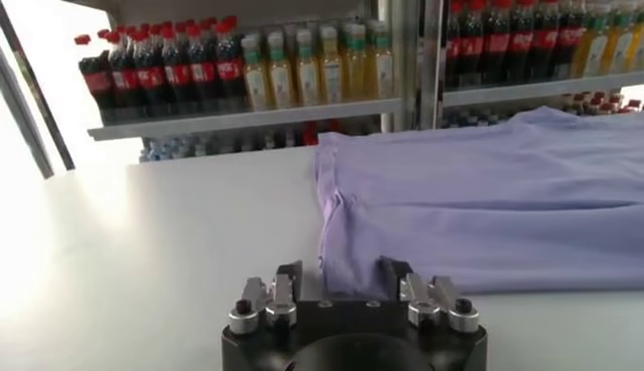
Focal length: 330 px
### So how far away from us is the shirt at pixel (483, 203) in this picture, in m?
0.301 m.

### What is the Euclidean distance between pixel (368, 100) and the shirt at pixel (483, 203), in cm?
That's roughly 71.8 cm.

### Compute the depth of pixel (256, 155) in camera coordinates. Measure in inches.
I'd estimate 17.4 in.

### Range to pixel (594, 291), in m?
About 0.231 m.

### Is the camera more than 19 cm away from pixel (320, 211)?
Yes.

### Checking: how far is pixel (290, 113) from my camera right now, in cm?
About 94.5 cm from the camera.

